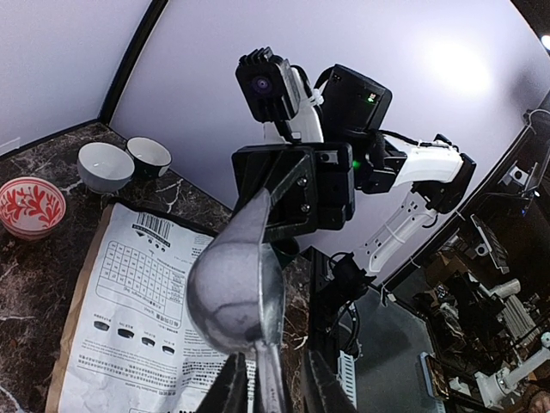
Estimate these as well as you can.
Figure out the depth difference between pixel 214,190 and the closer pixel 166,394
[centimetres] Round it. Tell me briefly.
56 cm.
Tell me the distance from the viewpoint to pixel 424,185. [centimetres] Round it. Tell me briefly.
Close to 50 cm.
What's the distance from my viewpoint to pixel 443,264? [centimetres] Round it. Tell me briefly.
The depth is 358 cm.
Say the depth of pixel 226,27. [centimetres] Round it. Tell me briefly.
Roughly 64 cm from the viewpoint.
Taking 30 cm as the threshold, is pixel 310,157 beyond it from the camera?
Nope.
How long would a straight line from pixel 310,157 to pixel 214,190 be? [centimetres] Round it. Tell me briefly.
It comes to 64 cm.
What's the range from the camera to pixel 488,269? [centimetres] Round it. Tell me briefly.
I'd estimate 341 cm.
